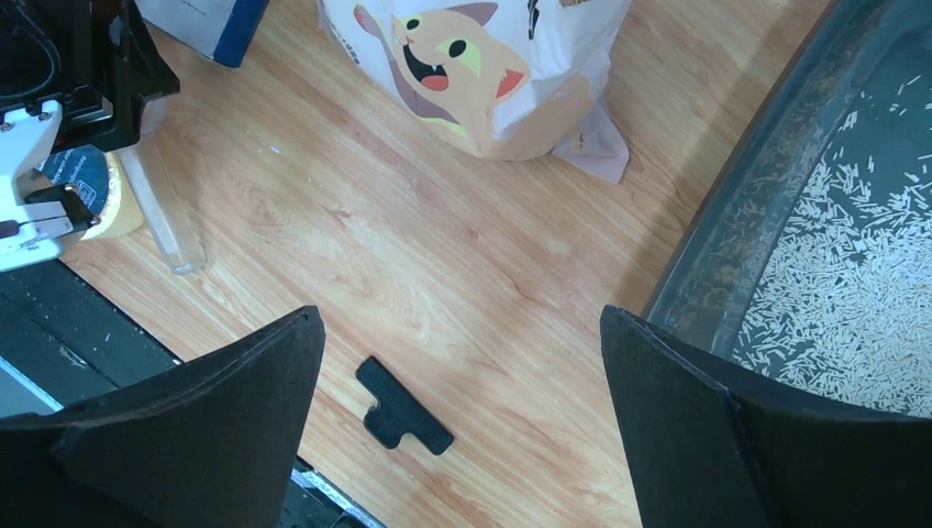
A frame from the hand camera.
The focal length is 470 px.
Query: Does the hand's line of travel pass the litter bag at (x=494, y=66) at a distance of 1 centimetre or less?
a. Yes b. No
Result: b
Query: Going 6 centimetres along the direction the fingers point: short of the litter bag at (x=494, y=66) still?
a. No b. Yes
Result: b
